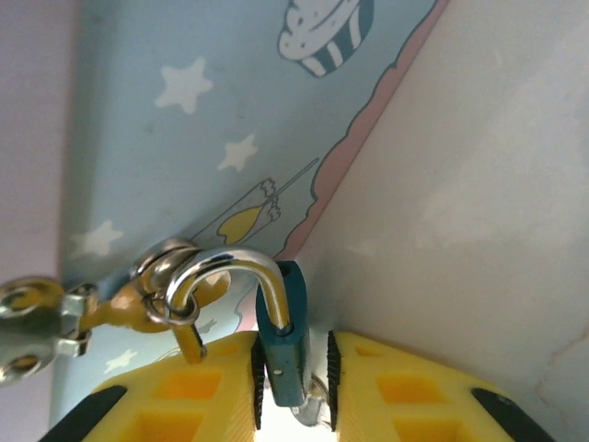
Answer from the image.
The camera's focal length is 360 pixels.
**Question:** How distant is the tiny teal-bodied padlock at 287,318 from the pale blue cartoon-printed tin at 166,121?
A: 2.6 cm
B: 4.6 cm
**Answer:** B

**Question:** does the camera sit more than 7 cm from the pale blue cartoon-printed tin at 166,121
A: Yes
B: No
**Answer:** B

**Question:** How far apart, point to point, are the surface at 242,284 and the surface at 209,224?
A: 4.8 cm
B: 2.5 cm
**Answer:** B

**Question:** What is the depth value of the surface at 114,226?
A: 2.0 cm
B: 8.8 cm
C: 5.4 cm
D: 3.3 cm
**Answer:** C

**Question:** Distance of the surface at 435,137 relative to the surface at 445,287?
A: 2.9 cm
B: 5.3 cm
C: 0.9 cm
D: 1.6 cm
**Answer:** A

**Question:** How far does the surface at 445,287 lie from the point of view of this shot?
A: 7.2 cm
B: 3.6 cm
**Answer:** A

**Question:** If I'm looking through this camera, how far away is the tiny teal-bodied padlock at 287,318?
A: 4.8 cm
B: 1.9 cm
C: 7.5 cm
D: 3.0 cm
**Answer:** C

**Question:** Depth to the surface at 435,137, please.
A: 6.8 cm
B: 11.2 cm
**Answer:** A

